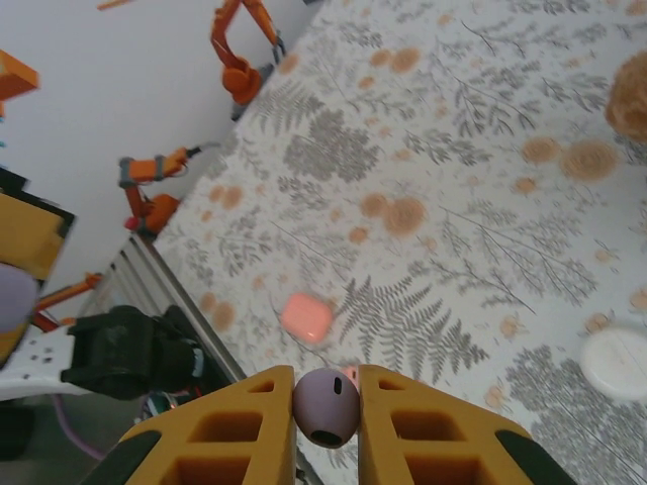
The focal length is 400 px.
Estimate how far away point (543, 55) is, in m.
0.407
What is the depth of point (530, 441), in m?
0.061
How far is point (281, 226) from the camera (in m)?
0.521
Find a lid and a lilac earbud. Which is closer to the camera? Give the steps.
Lid: pixel (614, 353), depth ≈ 27.5 cm
Lilac earbud: pixel (325, 396), depth ≈ 8.3 cm
Depths: 8.3 < 27.5
Closer to the camera: lilac earbud
